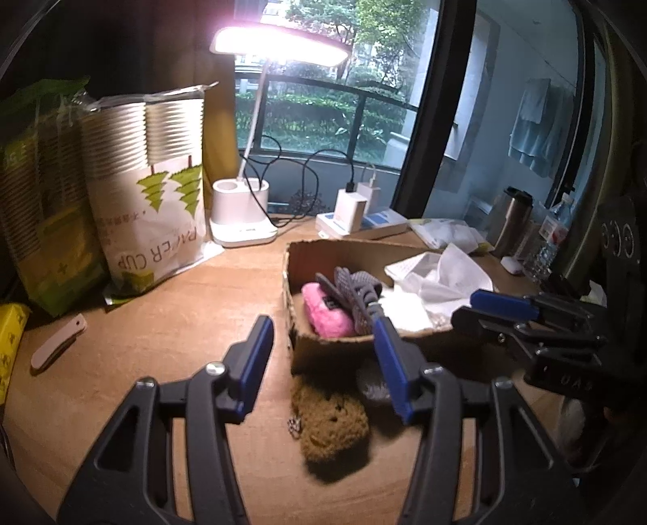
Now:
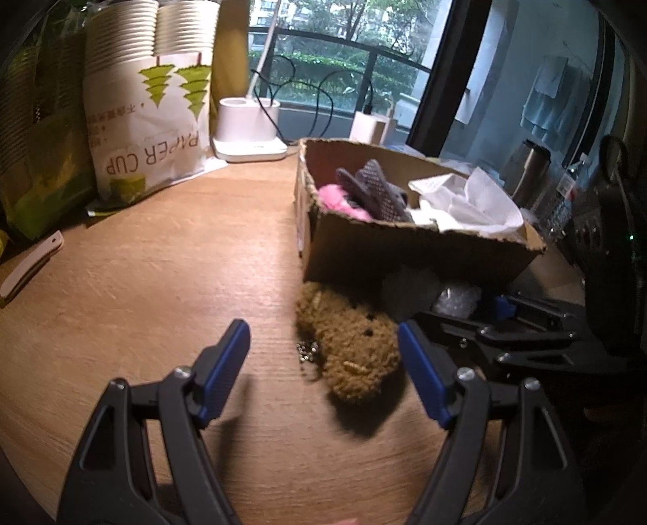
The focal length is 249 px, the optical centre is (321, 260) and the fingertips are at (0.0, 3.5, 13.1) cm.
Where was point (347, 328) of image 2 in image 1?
[318, 414]
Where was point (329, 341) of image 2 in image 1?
[305, 420]
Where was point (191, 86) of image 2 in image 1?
[185, 188]
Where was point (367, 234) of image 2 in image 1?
[336, 347]
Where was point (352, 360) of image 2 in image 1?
[316, 436]
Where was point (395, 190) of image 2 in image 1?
[368, 285]
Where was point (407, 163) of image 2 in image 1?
[382, 250]
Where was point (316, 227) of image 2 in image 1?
[295, 343]
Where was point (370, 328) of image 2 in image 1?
[335, 416]
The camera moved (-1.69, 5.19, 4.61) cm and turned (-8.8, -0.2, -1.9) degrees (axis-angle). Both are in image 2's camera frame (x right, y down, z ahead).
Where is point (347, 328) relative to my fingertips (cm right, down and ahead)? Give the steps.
Same point in image 1: (318, 414)
Lens distortion: too large to triangulate
Depth ≈ 12.8 cm
Right of the camera = (x − centre x) × depth / focal length = (347 − 321) × 12.8 / 249 = 1.3 cm
Down from the camera = (y − centre y) × depth / focal length = (328 − 260) × 12.8 / 249 = 3.5 cm
Offset = (right, down, depth) − fingertips = (1.3, 3.5, 12.8) − (0.0, 3.5, 13.1) = (1.3, 0.0, -0.3) cm
Between the fingers? yes
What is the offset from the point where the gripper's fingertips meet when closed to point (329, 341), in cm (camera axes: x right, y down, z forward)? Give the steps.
Same point in image 1: (305, 420)
Lens distortion: too large to triangulate
Depth ≈ 12.6 cm
Right of the camera ≈ 0.4 cm
Down from the camera ≈ 4.3 cm
Offset = (right, down, depth) − fingertips = (0.4, 4.3, 12.6) − (0.0, 3.5, 13.1) = (0.4, 0.8, -0.5) cm
Between the fingers? yes
